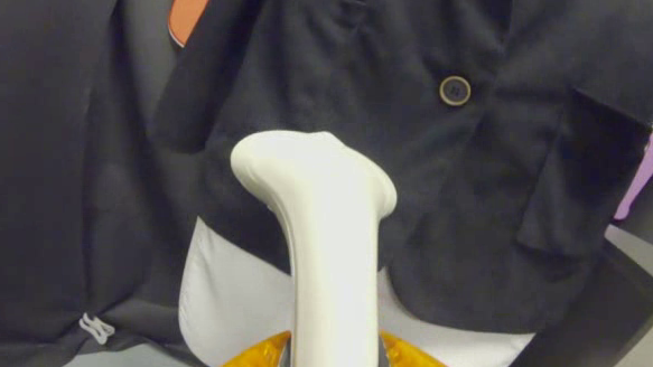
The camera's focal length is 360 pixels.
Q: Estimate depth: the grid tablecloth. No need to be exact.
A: I can't tell, because I don't see any grid tablecloth.
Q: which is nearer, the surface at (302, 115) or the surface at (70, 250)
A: the surface at (302, 115)
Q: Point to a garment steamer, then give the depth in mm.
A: (330, 309), 118 mm
